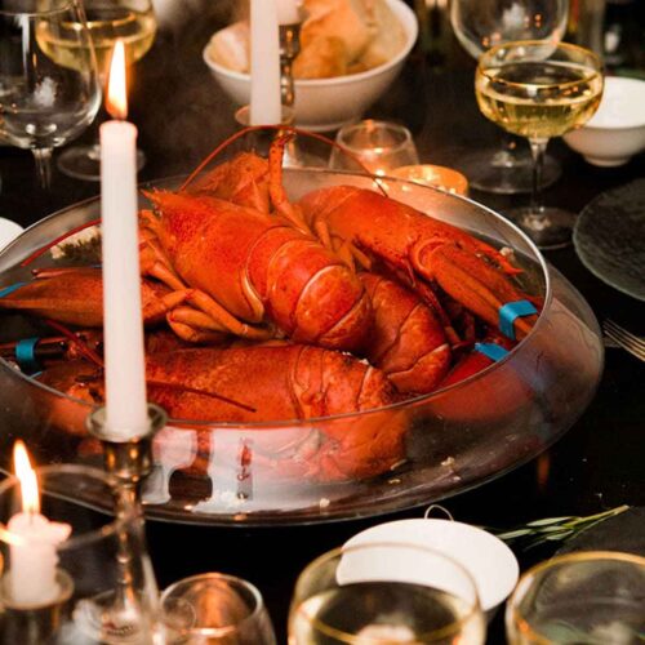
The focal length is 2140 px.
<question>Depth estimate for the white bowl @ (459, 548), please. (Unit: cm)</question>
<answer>Around 135.9 cm.</answer>
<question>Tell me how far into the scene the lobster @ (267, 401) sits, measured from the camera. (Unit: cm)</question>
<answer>Around 147.4 cm.</answer>
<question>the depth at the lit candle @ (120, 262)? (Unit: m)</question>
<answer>Around 1.140 m.</answer>
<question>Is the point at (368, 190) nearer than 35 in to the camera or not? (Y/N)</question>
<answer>N.</answer>
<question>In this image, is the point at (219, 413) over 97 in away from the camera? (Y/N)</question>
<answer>N.</answer>
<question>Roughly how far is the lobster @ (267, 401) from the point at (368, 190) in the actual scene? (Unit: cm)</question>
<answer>Around 28.5 cm.</answer>
